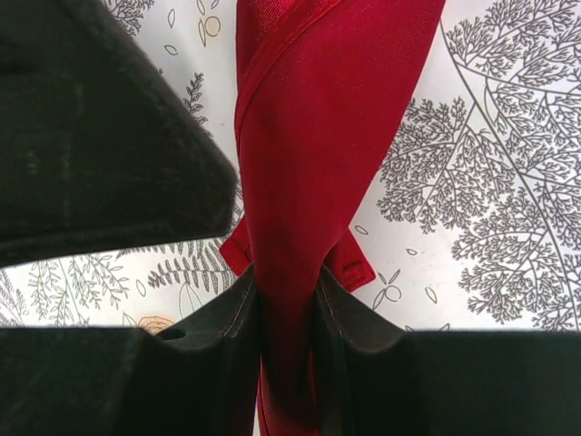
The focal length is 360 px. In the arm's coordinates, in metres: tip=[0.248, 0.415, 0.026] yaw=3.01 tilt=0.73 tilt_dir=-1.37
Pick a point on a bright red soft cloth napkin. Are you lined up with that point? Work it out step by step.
Bright red soft cloth napkin: at (329, 68)
Where the gripper would land, going straight down: (292, 262)
Gap right in the image ≈ 0.023 m
Gap up in the image ≈ 0.070 m
Image right, in the arm's axes = (cos(yaw), sin(yaw)) = (cos(3.01), sin(3.01)) = (-0.991, 0.131)
Image up, in the arm's axes = (-sin(yaw), cos(yaw)) = (-0.131, -0.991)
Move = gap right × image right + gap up × image up = 0.023 × (-0.991, 0.131) + 0.070 × (-0.131, -0.991) = (-0.032, -0.066) m
Goal = tip + move = (0.248, 0.415) + (-0.032, -0.066) = (0.216, 0.349) m
Length of the move = √((-0.032)² + (-0.066)²) = 0.073 m
Lined up (within 0.02 m)? 0.073 ≥ 0.02, so no
